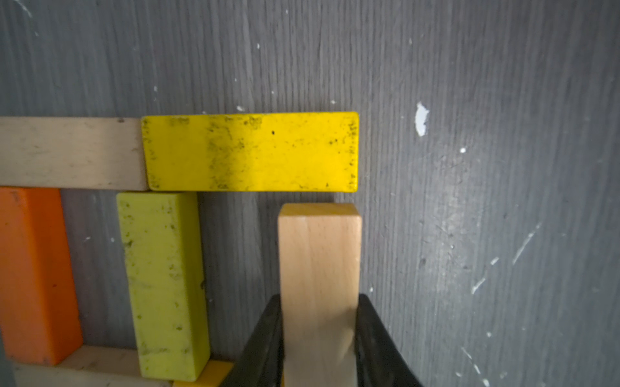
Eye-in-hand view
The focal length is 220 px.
Q: Please estimate the real-world length of the yellow block near (283,151), taking its longest visible dimension.
A: ~3.5 inches
Q: If I'm looking through this camera, how far away is the yellow block near (283,151)?
A: ~3.5 inches
